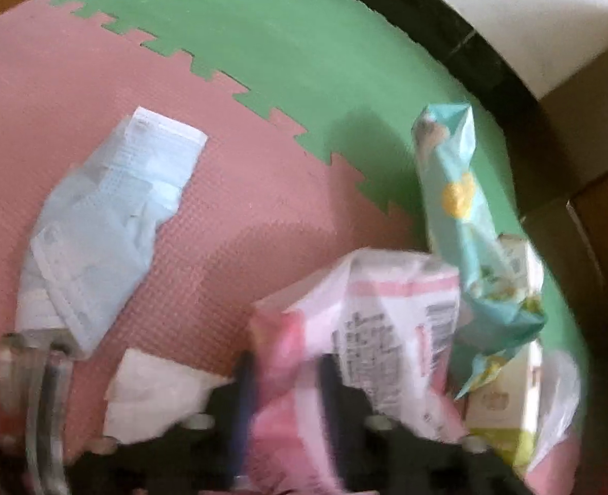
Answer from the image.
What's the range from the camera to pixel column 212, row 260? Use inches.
6.1 inches.
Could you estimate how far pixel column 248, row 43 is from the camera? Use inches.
10.1 inches.
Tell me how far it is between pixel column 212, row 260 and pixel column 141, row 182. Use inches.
2.1 inches.
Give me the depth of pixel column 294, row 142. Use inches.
8.6 inches.
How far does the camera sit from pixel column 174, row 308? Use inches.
5.4 inches.
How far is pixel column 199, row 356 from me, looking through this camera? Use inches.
5.2 inches.
